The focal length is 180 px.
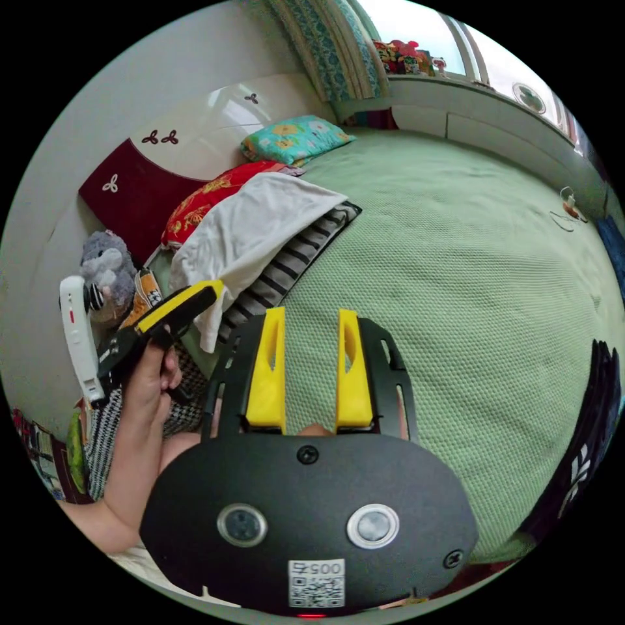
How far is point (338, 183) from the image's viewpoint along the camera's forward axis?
22.37 inches

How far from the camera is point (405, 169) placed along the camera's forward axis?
0.51m

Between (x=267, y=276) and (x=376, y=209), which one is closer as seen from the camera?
(x=267, y=276)

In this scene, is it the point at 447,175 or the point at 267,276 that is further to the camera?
the point at 447,175

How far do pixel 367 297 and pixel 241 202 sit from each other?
1.314ft

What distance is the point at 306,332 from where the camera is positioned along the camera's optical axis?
0.33 m

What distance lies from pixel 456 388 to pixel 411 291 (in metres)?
0.18

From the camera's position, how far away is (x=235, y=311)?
0.35 meters

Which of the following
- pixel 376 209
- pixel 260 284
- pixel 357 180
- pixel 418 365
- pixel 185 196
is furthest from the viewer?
pixel 185 196

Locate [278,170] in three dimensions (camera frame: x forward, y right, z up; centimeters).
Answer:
(66.5, -16.5, 66.6)

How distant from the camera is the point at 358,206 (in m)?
0.45

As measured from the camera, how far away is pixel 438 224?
13.48 inches

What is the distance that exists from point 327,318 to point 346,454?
0.29m

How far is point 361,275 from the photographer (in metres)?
0.35

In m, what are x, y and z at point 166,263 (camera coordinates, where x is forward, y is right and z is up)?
(0.654, -0.678, 0.241)

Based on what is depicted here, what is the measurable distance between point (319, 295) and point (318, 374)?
0.15 m

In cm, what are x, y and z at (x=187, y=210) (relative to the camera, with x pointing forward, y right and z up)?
(58.8, -54.6, 45.3)

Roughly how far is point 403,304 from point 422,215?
0.27 metres

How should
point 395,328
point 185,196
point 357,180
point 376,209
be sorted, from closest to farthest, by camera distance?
point 395,328
point 376,209
point 357,180
point 185,196

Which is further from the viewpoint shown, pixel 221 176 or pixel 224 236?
pixel 221 176

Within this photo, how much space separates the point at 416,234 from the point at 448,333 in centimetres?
23.0

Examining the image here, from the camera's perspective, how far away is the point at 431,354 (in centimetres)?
24.6

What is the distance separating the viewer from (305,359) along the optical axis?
0.30m
